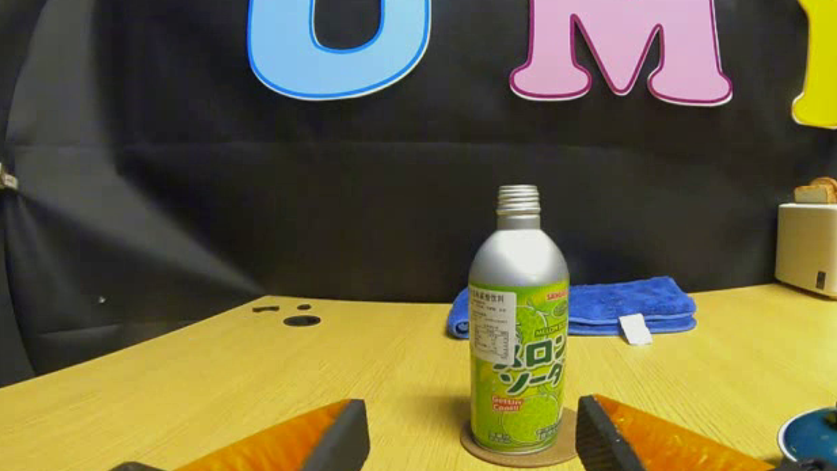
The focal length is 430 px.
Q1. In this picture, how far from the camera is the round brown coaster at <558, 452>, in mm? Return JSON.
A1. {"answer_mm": 241}

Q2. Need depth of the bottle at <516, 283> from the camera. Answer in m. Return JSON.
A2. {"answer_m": 0.240}

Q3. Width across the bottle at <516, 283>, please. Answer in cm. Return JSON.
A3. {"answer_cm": 5.8}

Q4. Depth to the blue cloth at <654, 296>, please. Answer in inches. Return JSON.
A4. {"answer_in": 21.9}

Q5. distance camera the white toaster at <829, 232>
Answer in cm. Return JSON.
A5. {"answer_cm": 49.8}

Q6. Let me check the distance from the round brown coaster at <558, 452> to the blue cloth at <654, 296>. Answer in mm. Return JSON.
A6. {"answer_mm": 375}

